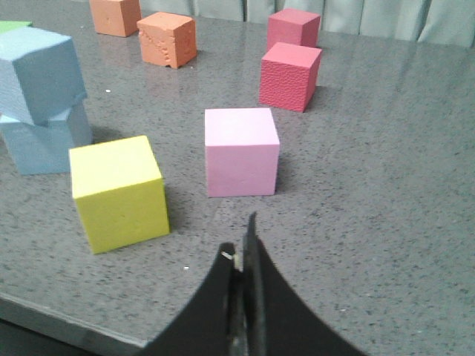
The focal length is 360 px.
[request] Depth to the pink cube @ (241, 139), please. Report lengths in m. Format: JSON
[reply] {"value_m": 0.307}
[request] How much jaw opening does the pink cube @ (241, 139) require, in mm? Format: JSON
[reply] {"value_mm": 61}
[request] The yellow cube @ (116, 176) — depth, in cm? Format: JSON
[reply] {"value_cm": 26.6}
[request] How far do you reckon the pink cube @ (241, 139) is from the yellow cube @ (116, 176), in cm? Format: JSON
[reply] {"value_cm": 10.5}
